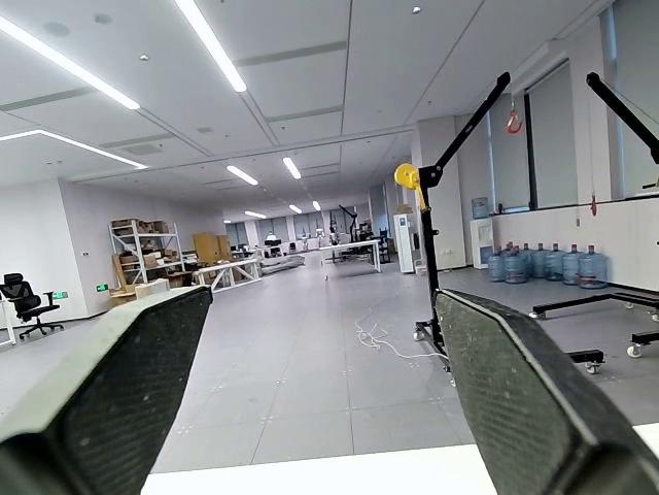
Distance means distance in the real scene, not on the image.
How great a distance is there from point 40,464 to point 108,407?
12 mm

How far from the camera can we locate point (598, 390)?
0.162 ft

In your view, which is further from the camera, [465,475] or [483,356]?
[465,475]

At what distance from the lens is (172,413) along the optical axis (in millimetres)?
74

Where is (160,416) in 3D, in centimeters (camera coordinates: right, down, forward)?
(-3.7, 3.2, 6.9)

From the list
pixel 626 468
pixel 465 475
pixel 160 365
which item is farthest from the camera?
pixel 465 475

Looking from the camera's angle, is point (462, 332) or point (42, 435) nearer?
point (42, 435)

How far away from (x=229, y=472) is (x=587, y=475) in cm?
46.1

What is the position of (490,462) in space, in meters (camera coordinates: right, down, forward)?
(0.035, 0.042, 0.068)

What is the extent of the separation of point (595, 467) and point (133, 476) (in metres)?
0.078

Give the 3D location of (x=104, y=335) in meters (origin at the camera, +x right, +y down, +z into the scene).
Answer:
(-0.042, 0.012, 0.059)

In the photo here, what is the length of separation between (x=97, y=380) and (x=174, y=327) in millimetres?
22

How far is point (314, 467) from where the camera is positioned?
39.5 centimetres

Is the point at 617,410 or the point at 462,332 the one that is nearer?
the point at 617,410

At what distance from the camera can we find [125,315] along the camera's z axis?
64 mm

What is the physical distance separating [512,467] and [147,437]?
0.073 m

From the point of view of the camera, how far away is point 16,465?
43 millimetres

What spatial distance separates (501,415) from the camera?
0.209 feet

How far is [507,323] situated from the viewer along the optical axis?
6.3 centimetres

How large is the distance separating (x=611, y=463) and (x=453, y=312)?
45 mm

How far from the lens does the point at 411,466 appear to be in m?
0.375

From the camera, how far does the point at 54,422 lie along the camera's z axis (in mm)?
45

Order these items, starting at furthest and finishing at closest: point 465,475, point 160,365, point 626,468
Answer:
1. point 465,475
2. point 160,365
3. point 626,468
